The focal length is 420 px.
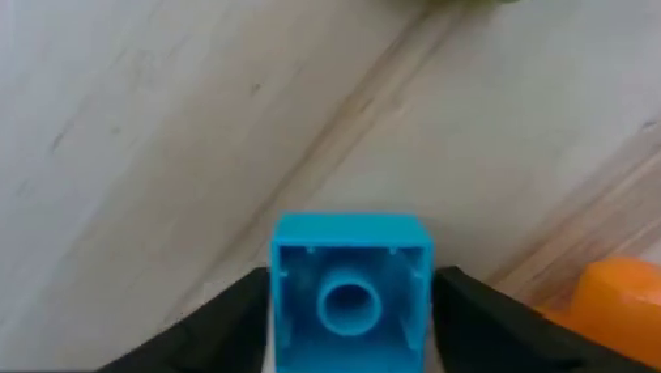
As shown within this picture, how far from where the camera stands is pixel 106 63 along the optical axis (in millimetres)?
98

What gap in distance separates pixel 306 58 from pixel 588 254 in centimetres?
8.6

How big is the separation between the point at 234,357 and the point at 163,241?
49 millimetres

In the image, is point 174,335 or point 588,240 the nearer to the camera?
point 174,335

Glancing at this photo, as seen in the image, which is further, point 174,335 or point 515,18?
point 515,18

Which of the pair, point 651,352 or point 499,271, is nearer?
point 651,352

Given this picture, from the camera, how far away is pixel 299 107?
101mm

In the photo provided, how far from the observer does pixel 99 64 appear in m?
0.098

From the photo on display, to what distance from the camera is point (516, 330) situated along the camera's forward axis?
0.070m

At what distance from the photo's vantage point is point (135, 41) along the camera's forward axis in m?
0.097

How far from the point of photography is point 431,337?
11.3 centimetres

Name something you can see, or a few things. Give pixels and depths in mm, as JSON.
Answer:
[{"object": "small blue brick", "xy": [350, 312], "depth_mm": 93}]

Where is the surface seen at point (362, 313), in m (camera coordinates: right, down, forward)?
(0.007, 0.028, 0.092)

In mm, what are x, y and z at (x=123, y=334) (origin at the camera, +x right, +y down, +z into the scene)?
(-58, 42, 114)

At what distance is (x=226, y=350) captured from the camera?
6.6 cm

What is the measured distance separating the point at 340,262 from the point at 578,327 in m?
0.056

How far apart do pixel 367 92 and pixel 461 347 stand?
0.194ft

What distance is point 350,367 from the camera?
9.1cm
